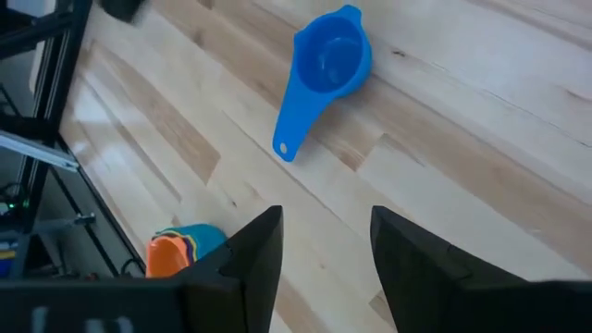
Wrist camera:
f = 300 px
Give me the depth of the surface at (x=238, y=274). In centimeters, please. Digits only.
6.1

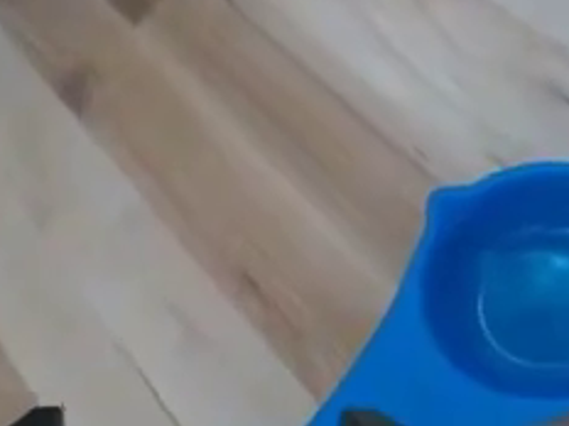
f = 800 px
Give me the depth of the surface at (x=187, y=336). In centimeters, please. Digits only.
28.9

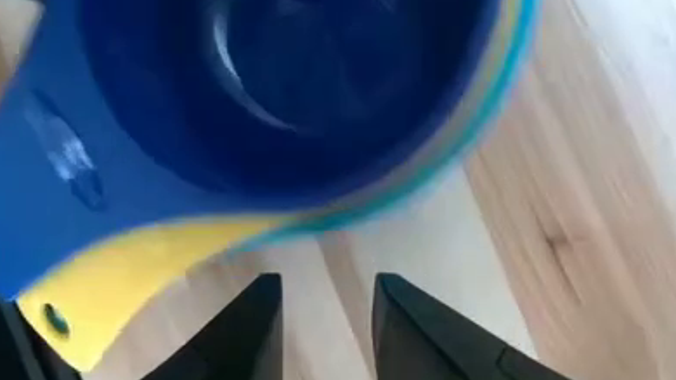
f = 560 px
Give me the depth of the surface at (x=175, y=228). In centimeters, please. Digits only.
10.7

